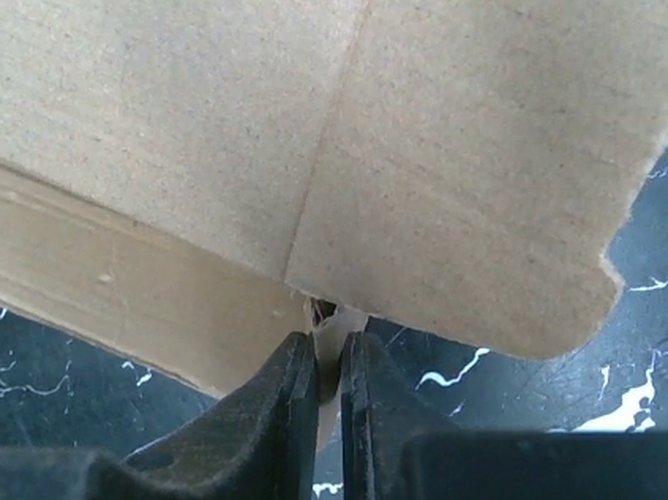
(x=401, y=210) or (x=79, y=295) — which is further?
(x=79, y=295)

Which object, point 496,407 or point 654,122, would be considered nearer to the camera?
point 654,122

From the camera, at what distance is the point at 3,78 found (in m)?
0.11

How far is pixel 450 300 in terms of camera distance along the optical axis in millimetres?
95

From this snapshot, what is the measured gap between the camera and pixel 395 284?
0.322ft

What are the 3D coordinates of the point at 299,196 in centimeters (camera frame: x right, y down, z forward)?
(-0.5, -0.8, 10.0)

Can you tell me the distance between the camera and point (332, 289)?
0.342 feet

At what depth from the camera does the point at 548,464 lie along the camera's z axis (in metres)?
0.03

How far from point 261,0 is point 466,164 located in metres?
0.04

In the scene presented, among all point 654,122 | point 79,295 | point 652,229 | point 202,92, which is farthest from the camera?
point 652,229

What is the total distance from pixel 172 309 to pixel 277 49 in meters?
0.08

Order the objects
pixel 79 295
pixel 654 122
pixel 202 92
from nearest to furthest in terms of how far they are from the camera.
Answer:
pixel 654 122
pixel 202 92
pixel 79 295

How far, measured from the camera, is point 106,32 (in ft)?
0.33

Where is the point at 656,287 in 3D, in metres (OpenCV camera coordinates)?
(0.104, 0.012, 0.194)

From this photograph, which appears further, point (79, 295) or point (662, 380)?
point (662, 380)

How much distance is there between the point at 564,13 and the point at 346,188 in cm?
3.9

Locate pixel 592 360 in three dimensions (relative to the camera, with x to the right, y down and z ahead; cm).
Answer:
(8.6, 3.7, 20.0)

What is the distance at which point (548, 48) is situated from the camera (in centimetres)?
7.9

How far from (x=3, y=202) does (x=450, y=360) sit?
14.0 centimetres

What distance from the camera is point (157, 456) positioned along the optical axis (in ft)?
0.23

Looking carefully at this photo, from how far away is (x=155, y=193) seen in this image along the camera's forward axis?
0.360ft

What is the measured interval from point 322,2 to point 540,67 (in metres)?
0.03

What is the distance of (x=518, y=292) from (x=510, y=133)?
0.02 m
